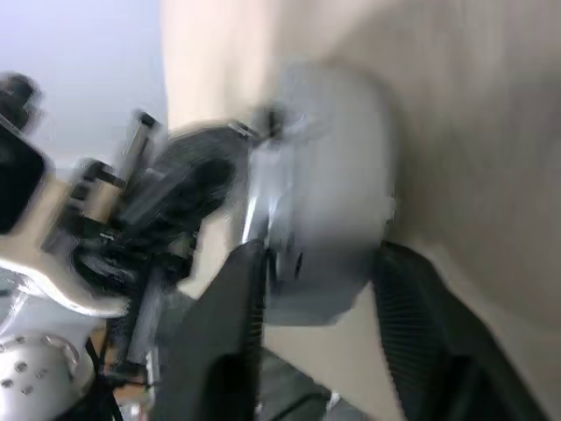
**Question:** Which is closer: point [264, 182], point [26, 385]?
**Answer:** Point [264, 182].

**Question:** Which is closer: point [48, 228], point [547, 47]?
**Answer:** Point [547, 47].

**Question:** Which is closer: point [538, 325], point [80, 405]?
**Answer:** Point [538, 325].

**Question:** Distance from point [249, 297] to the lid at [333, 174] (cm)?
**Answer:** Roughly 3.3 cm.

